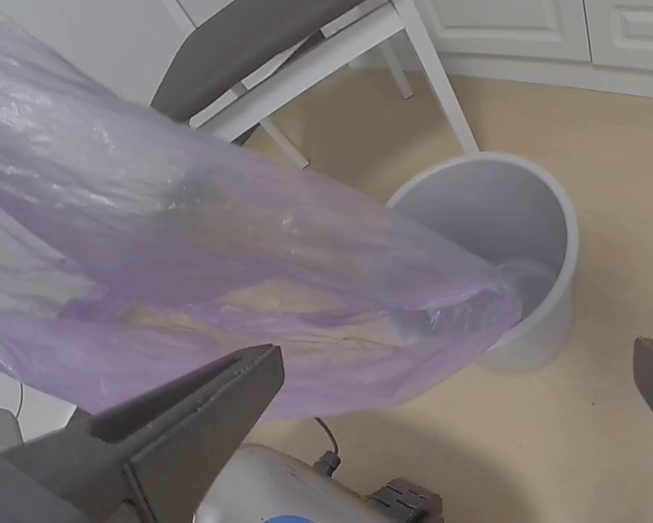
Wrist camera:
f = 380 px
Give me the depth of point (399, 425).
56.7 centimeters

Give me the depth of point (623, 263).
44.8 centimeters

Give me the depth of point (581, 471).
39.2 centimeters

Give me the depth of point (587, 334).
45.1 centimeters

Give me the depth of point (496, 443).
47.3 centimeters

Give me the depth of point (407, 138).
83.2 centimeters

